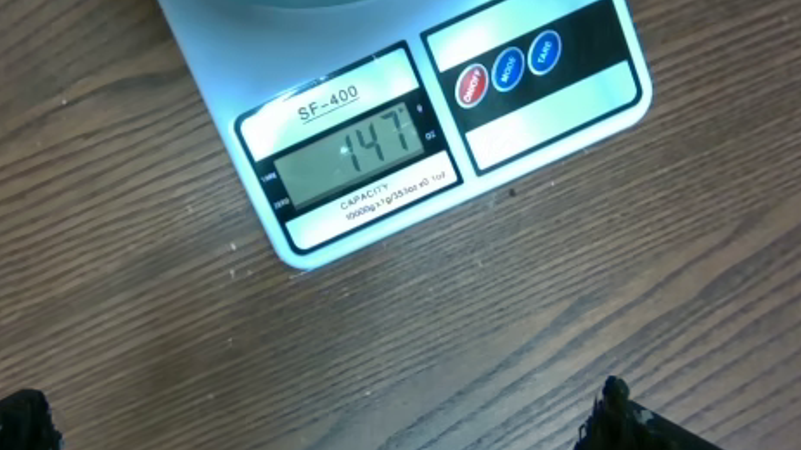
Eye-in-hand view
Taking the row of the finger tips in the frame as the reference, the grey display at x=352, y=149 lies above it.
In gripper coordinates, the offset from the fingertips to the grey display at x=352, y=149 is 8 millimeters to the right, 6 millimeters up and 126 millimeters forward.
